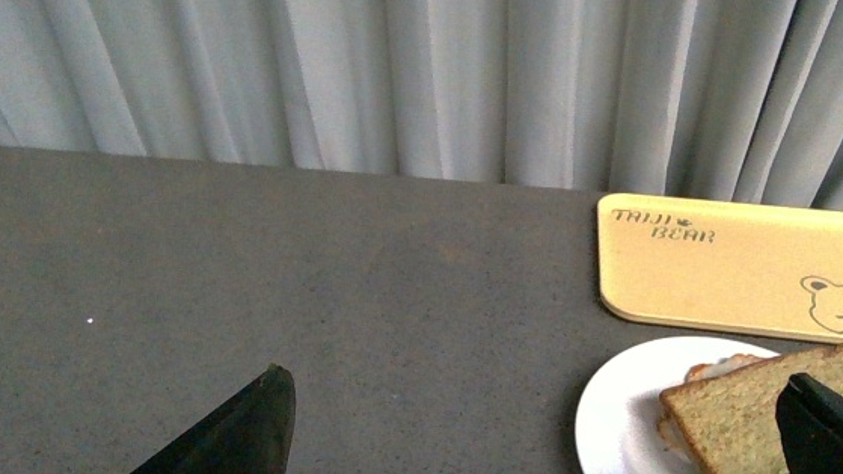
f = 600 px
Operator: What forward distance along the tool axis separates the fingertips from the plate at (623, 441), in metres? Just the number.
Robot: 0.197
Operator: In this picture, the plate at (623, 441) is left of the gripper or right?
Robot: right
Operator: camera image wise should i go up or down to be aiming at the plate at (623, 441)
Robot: down
